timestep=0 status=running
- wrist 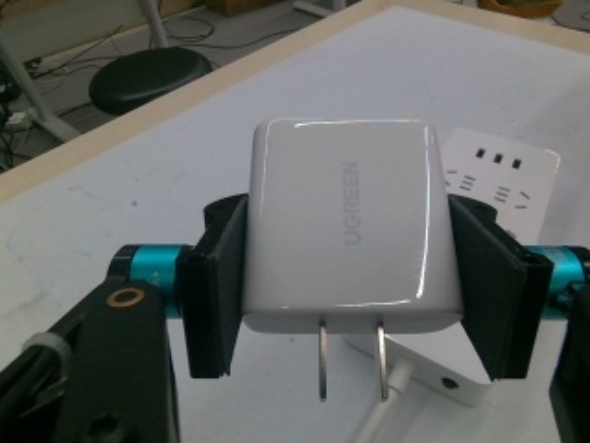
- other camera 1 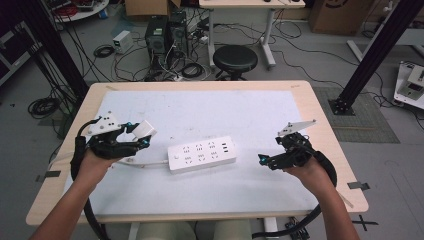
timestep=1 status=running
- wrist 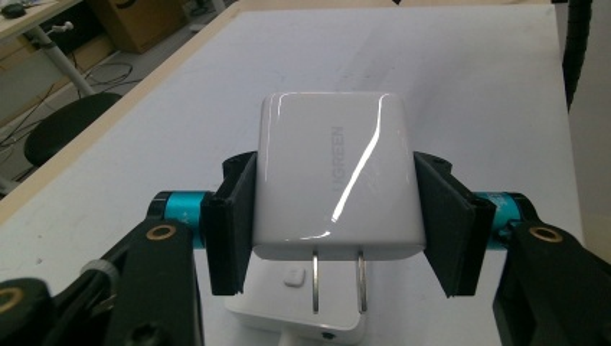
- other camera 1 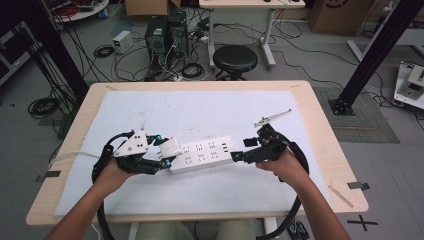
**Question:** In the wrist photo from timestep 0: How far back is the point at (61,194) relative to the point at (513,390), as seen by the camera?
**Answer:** The difference in camera distance, the point at (61,194) minus the point at (513,390), is 14.5 centimeters.

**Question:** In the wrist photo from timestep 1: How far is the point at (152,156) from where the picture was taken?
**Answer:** Relative to the camera, the point at (152,156) sits at a depth of 35.9 centimeters.

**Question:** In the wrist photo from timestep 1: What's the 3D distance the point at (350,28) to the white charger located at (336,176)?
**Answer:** Measured point to point, the point at (350,28) and the white charger located at (336,176) are 45.3 centimeters apart.

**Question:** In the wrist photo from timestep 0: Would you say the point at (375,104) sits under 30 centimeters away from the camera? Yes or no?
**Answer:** no

